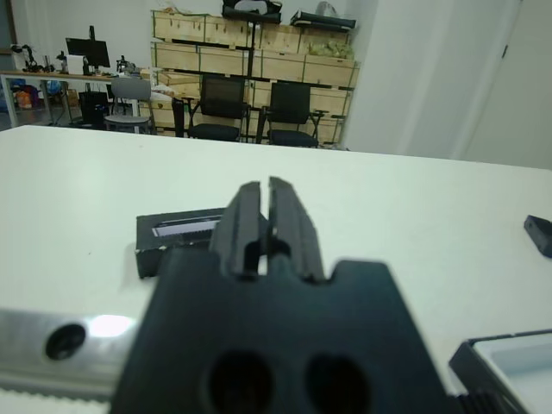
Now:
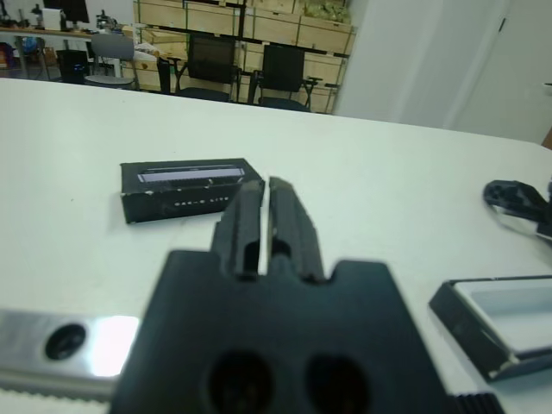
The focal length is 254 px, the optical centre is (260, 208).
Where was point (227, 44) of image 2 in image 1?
[237, 83]
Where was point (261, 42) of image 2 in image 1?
[269, 80]
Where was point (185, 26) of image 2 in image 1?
[198, 68]
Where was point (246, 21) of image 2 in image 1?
[254, 62]
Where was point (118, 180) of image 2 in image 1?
[134, 233]
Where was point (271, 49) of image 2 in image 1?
[278, 86]
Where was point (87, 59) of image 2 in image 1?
[107, 100]
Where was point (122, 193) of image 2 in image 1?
[137, 250]
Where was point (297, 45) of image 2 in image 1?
[303, 81]
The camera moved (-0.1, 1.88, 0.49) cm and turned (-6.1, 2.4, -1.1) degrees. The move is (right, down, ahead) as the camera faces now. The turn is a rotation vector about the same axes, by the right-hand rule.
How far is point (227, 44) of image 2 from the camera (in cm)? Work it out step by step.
In image 1: (237, 83)
Lens distortion: small
With the camera's turn undone = (237, 83) rotated by (6.1, -2.4, 1.1) degrees = (227, 46)
Parallax in y = 46 − 44 = 2 px, too small to triangulate
Depth by eye ≈ 208.6 cm
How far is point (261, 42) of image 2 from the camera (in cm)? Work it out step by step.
In image 1: (269, 80)
Lens distortion: small
With the camera's turn undone = (269, 80) rotated by (6.1, -2.4, 1.1) degrees = (261, 44)
Parallax in y = 44 − 42 = 2 px, too small to triangulate
Depth by eye ≈ 223.2 cm
